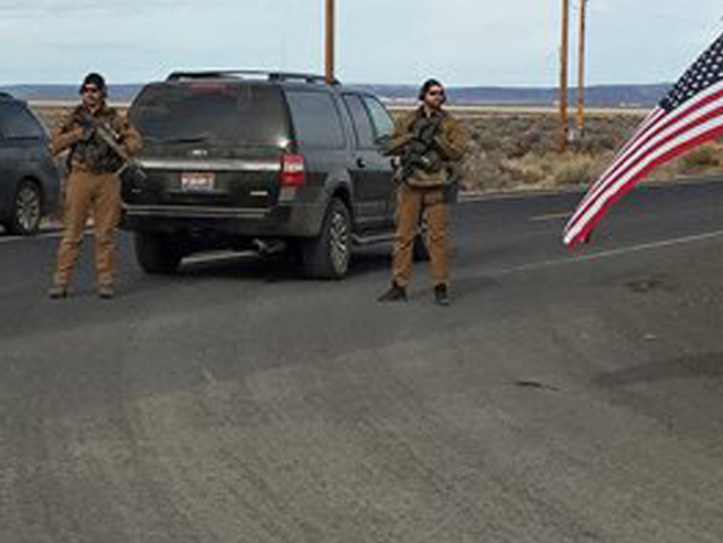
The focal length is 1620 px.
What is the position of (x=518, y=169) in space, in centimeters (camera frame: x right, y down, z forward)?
(453, -294, 4672)

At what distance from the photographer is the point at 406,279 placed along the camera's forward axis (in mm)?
13796

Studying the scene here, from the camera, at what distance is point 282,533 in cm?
645

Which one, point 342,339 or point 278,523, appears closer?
point 278,523

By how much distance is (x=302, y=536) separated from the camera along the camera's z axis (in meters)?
6.40

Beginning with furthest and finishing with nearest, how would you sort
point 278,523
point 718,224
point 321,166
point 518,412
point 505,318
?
point 718,224 → point 321,166 → point 505,318 → point 518,412 → point 278,523

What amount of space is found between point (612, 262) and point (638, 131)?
325 inches

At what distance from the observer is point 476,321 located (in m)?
12.7

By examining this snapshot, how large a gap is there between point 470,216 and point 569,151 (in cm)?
3563

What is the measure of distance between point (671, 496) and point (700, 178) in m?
39.9

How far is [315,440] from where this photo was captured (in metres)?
8.18

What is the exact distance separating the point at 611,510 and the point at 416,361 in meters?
3.83

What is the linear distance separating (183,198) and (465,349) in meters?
4.61

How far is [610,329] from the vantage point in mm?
12516

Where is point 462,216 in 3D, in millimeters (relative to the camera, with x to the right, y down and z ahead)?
(1599, -865, 25698)

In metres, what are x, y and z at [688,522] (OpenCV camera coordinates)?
(1.36, 1.05, 6.77)

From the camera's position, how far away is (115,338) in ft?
37.6

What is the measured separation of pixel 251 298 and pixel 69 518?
7306 mm

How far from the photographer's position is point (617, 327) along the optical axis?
12.7m

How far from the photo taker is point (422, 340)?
456 inches

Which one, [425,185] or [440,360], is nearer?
[440,360]

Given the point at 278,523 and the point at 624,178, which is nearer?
the point at 278,523

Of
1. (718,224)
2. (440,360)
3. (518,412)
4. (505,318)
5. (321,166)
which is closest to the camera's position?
(518,412)
